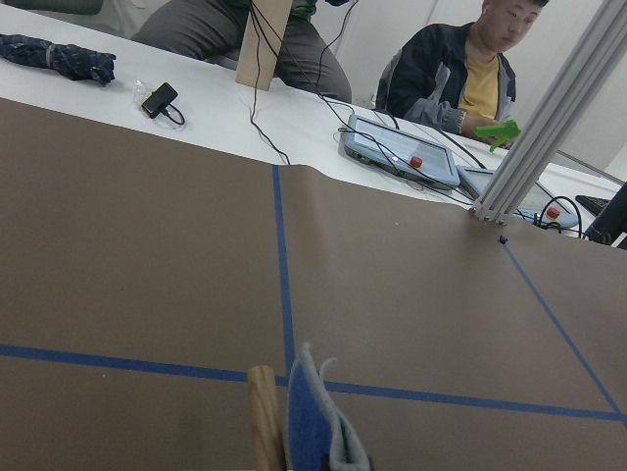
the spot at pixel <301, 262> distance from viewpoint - 55.7 cm
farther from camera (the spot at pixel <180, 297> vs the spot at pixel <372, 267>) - the spot at pixel <372, 267>
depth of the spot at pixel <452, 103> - 162.7 cm
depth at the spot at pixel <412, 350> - 50.1 cm
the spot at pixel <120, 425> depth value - 33.8 cm
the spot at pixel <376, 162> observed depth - 108.5 cm
